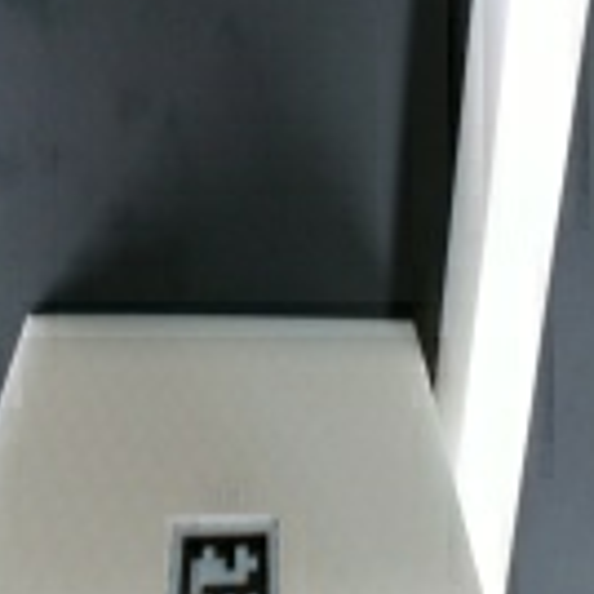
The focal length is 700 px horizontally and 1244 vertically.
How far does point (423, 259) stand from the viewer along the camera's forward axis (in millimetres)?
223

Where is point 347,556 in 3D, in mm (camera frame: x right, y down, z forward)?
(12, 33, 159)

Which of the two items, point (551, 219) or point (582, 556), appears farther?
point (582, 556)

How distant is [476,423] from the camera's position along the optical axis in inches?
8.00

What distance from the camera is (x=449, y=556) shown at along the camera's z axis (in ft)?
0.526

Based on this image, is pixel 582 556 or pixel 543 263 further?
pixel 582 556

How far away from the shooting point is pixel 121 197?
0.211m

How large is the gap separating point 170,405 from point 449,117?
96 millimetres

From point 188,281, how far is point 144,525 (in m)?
0.064

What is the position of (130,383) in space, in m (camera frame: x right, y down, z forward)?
(-0.046, 0.014, 0.197)

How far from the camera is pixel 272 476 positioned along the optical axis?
176mm

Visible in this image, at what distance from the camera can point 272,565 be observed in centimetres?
15.5

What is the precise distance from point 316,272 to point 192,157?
43 mm

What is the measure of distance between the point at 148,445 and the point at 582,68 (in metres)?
0.142

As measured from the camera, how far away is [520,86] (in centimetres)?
17.9

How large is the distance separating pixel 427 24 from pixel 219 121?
0.063 metres

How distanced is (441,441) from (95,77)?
112mm

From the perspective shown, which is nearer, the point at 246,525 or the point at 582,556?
the point at 246,525

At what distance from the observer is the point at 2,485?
0.168m

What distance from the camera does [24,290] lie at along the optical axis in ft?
0.709

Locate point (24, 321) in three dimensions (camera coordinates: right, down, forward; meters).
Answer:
(-0.082, 0.004, 0.219)
